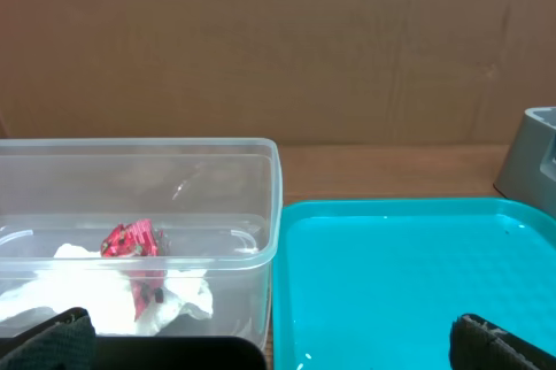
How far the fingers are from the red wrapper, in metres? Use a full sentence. Right now, the red wrapper is 0.246 m from the gripper tips.
